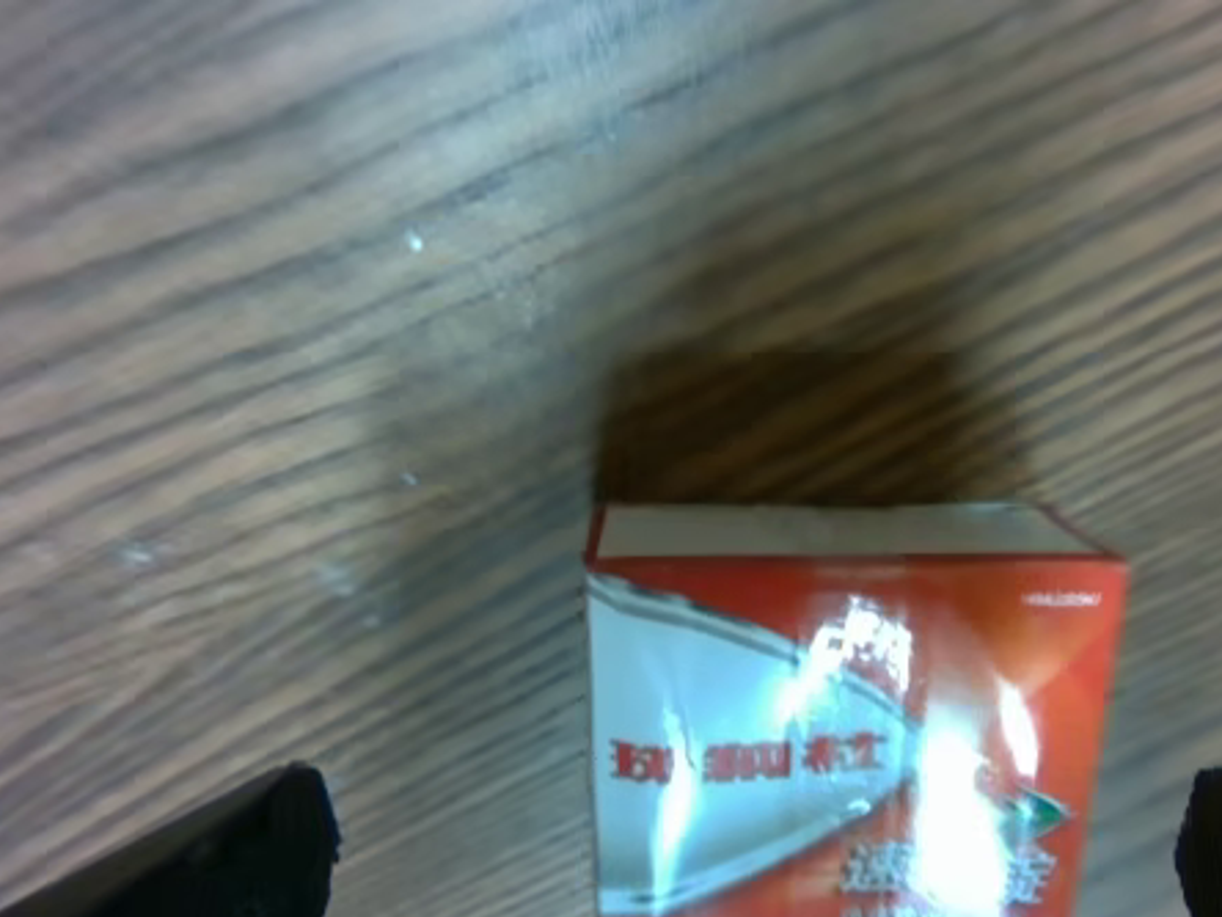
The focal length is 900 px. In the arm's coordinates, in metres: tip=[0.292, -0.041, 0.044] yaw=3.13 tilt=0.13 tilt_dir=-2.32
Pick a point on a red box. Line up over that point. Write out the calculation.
Red box: pixel (835, 772)
Spot straight below the gripper: (734, 760)
Offset right in the image: about 0.012 m
Offset up in the image: about -0.002 m
Image right, in the arm's axes = (cos(yaw), sin(yaw)) = (cos(3.13), sin(3.13)) = (-1.000, 0.012)
Image up, in the arm's axes = (-sin(yaw), cos(yaw)) = (-0.012, -1.000)
Move = offset right * image right + offset up * image up = 0.012 * (-1.000, 0.012) + (-0.002) * (-0.012, -1.000) = (-0.012, 0.002) m
Target = tip + move = (0.292, -0.041) + (-0.012, 0.002) = (0.280, -0.039) m
Length of the move = sqrt((-0.012)^2 + 0.002^2) = 0.012 m
Already lined up (within 0.02 m)? 0.012 < 0.02, so yes
